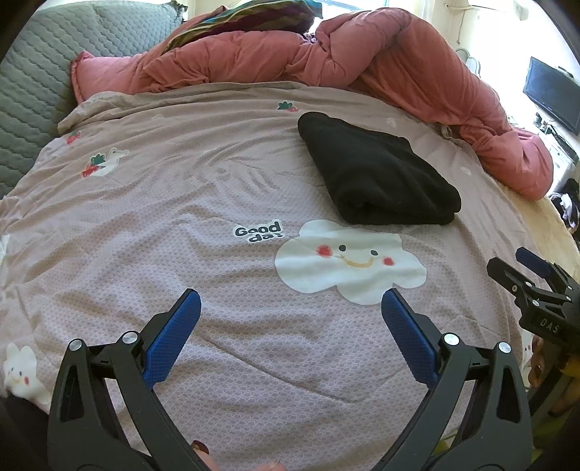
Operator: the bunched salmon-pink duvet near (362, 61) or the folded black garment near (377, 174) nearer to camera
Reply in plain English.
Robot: The nearer one is the folded black garment.
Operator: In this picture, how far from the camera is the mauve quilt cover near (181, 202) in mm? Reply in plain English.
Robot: Around 239 millimeters.
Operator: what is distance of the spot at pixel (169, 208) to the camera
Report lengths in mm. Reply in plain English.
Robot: It's about 228 millimeters away.
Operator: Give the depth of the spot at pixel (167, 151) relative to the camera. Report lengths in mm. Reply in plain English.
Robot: I'd say 312 millimeters.
